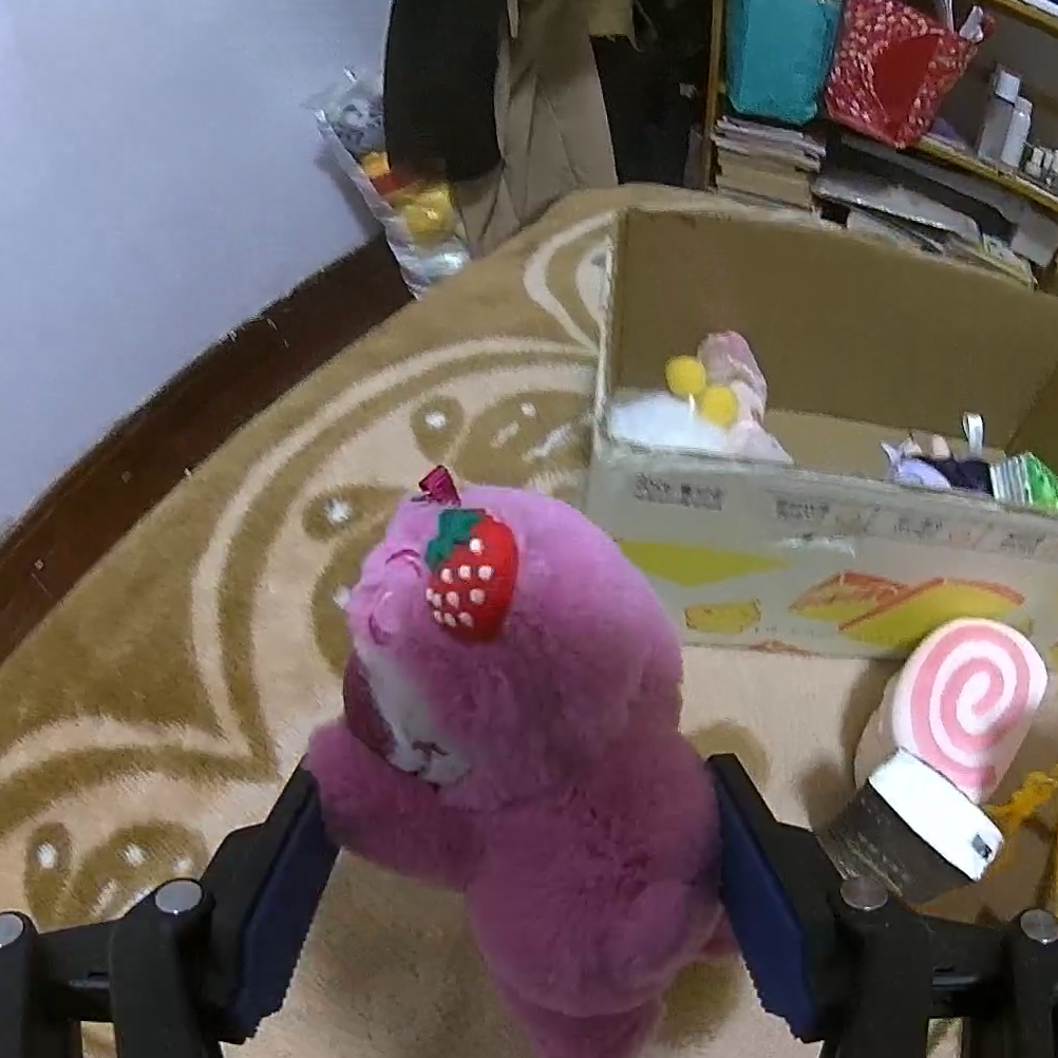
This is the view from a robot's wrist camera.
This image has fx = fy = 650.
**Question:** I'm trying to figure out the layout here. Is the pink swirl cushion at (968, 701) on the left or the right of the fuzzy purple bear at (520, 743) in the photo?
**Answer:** Right.

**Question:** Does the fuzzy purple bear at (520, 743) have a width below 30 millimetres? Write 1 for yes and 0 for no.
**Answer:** 0

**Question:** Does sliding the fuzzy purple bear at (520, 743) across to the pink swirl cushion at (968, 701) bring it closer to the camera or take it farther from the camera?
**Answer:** Farther.

